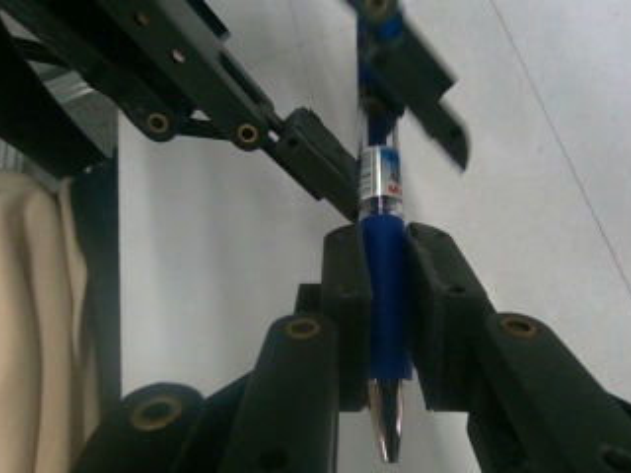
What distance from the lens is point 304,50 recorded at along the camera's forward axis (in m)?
0.21

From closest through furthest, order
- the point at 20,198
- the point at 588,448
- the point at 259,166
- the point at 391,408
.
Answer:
the point at 588,448, the point at 391,408, the point at 259,166, the point at 20,198

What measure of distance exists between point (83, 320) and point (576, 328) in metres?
0.28

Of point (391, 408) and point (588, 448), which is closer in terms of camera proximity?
point (588, 448)

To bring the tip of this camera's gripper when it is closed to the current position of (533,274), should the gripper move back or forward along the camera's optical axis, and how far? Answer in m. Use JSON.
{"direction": "forward", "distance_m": 0.038}

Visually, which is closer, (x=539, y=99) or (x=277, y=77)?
(x=539, y=99)

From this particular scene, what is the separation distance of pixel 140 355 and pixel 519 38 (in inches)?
8.41

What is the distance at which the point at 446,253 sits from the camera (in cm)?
8.4

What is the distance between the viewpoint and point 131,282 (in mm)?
202

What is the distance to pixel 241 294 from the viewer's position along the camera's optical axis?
183 mm

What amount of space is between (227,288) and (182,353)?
3.2 centimetres

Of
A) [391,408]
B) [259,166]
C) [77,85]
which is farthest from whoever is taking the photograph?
[77,85]

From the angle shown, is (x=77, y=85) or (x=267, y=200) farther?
(x=77, y=85)

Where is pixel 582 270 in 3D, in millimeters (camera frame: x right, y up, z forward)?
(94, -12, 144)

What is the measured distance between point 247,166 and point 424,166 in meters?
0.08

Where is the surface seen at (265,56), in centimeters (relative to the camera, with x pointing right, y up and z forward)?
(-2.5, 9.2, 22.0)

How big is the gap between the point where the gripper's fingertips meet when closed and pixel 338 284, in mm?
39

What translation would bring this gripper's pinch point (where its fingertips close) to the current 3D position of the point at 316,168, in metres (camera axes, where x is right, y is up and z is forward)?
(-0.017, 0.025, 0.004)

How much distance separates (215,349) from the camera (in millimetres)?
179

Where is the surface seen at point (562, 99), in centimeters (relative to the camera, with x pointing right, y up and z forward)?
(10.0, 5.5, 16.5)

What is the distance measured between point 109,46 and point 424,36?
141 mm

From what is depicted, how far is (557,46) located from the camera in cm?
17.3

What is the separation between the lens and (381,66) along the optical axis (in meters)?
0.09

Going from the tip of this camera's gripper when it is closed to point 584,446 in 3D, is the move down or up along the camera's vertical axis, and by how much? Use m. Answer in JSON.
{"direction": "down", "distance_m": 0.016}

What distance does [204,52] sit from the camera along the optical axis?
105mm

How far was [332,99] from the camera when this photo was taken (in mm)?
199

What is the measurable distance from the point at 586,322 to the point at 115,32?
165mm
